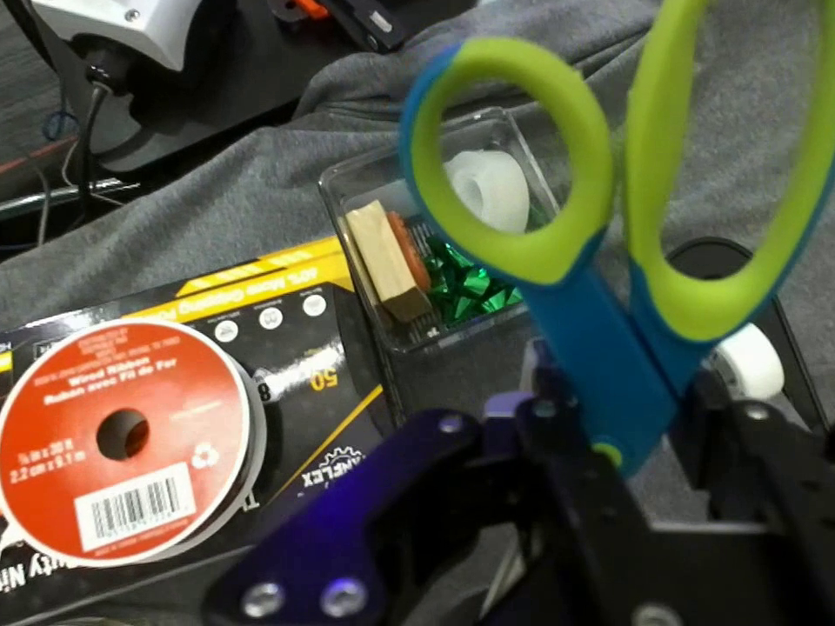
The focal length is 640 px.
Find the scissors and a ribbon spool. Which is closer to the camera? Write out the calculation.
Scissors: pixel (631, 350), depth ≈ 13.3 cm
Ribbon spool: pixel (130, 446), depth ≈ 25.9 cm
Depths: 13.3 < 25.9
Closer to the camera: scissors
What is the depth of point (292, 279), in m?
0.310
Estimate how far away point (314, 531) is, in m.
0.091
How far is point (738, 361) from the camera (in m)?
0.299
